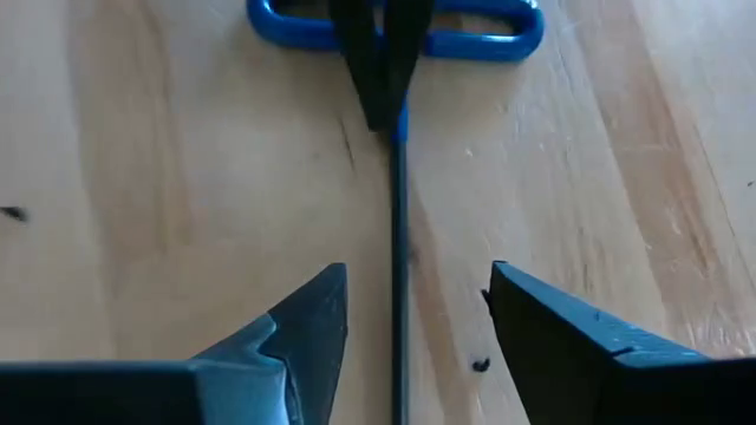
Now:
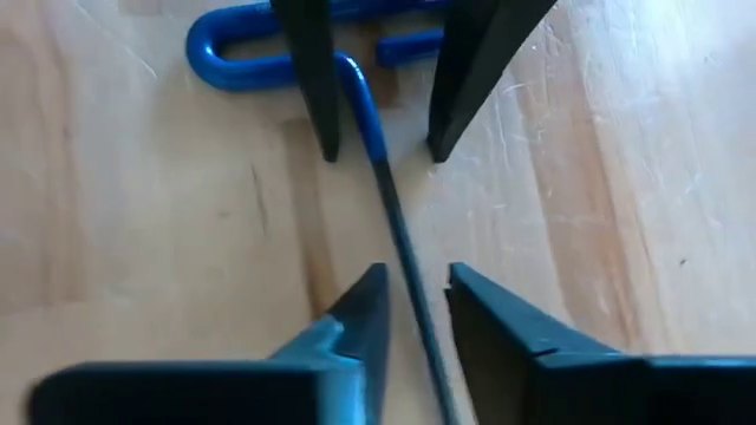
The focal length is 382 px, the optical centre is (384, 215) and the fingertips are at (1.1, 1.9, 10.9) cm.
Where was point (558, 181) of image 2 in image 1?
[621, 113]
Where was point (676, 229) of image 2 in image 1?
[740, 153]
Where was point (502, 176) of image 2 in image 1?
[568, 110]
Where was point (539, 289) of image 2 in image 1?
[613, 218]
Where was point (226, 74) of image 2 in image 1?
[283, 30]
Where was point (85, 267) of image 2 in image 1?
[191, 213]
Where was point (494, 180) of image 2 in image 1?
[561, 114]
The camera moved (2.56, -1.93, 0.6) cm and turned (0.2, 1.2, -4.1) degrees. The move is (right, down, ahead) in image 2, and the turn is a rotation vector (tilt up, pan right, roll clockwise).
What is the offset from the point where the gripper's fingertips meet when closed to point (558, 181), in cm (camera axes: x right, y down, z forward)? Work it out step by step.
Match in image 1: (621, 113)
Lens distortion: small
Without the rotation = (621, 113) rotated by (-0.2, -1.2, 4.1) degrees = (616, 132)
Parallax in x = 616 − 558 = 58 px
Pixels from centre = 616 − 384 = 232 px
Depth = (focal length × move right − pixels from centre × move ahead) ÷ parallax = (382 × 2.56 − 232 × 0.6) ÷ 58 = (977.92 − 139.2) ÷ 58 = 838.72 ÷ 58 = 14.5 cm
Right of the camera = (x − centre x) × depth ÷ focal length = (558 − 384) × 14.5 ÷ 382 = 6.6 cm
Down from the camera = (y − centre y) × depth ÷ focal length = (181 − 215) × 14.5 ÷ 382 = -1.3 cm
Offset = (right, down, depth) − fingertips = (6.6, -1.3, 14.5) − (1.1, 1.9, 10.9) = (5.5, -3.2, 3.6) cm
Between the fingers? no
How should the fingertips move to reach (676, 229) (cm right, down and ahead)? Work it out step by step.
Match in image 1: (740, 153)
Lens distortion: small
Without the rotation = (740, 153) rotated by (-0.2, -1.2, 4.1) degrees = (729, 180)
Parallax in x = 729 − 676 = 53 px
Pixels from centre = 729 − 384 = 345 px
Depth = (focal length × move right − pixels from centre × move ahead) ÷ parallax = (382 × 2.56 − 345 × 0.6) ÷ 53 = (977.92 − 207) ÷ 53 = 770.92 ÷ 53 = 14.5 cm
Right of the camera = (x − centre x) × depth ÷ focal length = (676 − 384) × 14.5 ÷ 382 = 11.1 cm
Down from the camera = (y − centre y) × depth ÷ focal length = (229 − 215) × 14.5 ÷ 382 = 0.5 cm
Offset = (right, down, depth) − fingertips = (11.1, 0.5, 14.5) − (1.1, 1.9, 10.9) = (10.0, -1.4, 3.6) cm
Between the fingers? no
